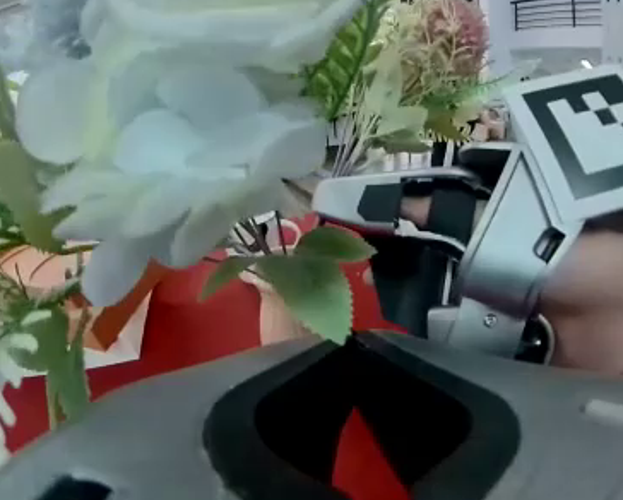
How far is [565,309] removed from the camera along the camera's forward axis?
7.0 centimetres

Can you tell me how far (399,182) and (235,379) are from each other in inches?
4.01

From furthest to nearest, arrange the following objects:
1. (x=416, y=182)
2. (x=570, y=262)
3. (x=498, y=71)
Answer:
(x=498, y=71)
(x=416, y=182)
(x=570, y=262)

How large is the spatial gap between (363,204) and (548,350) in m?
0.108

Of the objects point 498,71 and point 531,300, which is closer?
point 531,300

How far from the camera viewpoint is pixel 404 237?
117 mm

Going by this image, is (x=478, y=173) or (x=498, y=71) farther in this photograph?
(x=498, y=71)

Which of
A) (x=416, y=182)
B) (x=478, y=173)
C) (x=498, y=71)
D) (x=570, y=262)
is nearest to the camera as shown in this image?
(x=570, y=262)

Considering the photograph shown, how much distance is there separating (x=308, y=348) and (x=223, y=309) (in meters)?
0.267

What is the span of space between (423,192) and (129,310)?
332 mm

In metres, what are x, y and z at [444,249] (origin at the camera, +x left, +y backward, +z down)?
(-0.059, -0.107, 0.001)

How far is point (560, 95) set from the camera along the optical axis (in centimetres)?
6.2

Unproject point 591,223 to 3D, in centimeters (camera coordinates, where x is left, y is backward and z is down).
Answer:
(-9.1, -5.6, -0.5)

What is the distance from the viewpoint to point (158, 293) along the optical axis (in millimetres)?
365

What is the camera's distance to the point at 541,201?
0.208ft

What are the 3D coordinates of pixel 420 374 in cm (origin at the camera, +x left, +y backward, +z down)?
(-3.1, -7.0, 3.8)

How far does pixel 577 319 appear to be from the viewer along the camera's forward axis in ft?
0.226

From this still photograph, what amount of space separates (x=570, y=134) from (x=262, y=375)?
13.2 centimetres

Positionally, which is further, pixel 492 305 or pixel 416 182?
pixel 416 182

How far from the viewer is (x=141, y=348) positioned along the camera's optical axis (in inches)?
11.08

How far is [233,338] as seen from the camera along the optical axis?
0.295 metres

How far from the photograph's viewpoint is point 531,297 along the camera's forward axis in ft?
0.220

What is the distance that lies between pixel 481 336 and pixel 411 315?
59 mm
